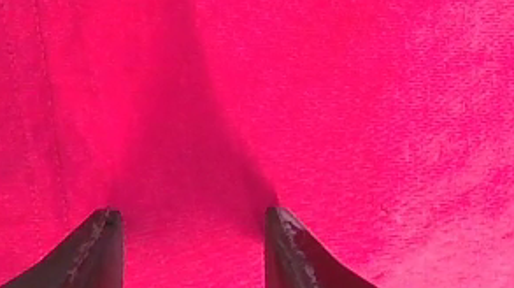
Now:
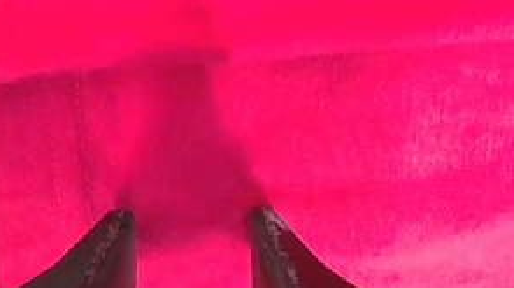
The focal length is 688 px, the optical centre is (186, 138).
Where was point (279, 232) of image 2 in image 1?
on the gripper
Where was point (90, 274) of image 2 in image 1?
on the gripper
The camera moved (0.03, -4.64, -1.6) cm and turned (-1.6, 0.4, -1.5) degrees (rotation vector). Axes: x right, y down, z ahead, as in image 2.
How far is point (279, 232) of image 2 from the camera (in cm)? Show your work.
Same point in image 1: it moves with the camera, so can't triangulate
Depth by eye ≈ 12.5 cm
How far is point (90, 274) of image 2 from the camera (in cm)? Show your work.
Same point in image 1: it moves with the camera, so can't triangulate
Depth by eye ≈ 10.3 cm
